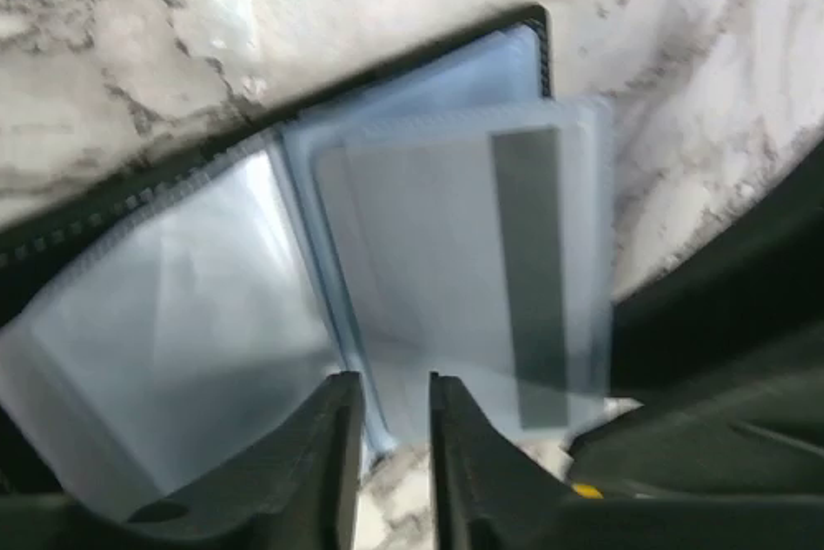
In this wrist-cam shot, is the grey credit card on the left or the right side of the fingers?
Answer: right
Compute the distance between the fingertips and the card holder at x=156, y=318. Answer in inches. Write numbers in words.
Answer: two inches
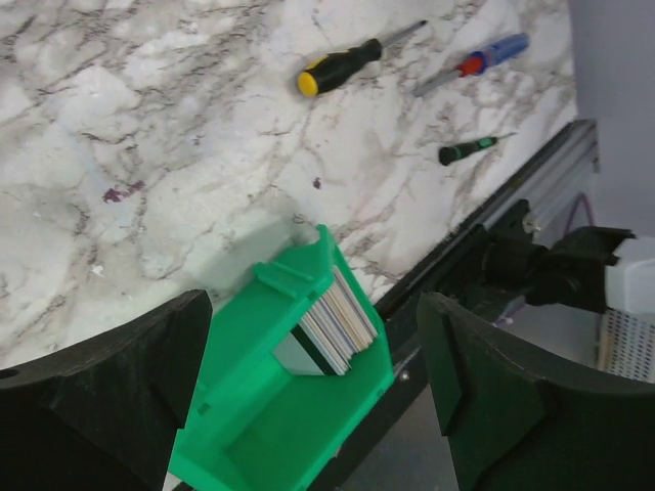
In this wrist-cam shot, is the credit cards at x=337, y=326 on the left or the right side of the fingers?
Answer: right
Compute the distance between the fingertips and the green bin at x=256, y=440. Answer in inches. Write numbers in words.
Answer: nine inches
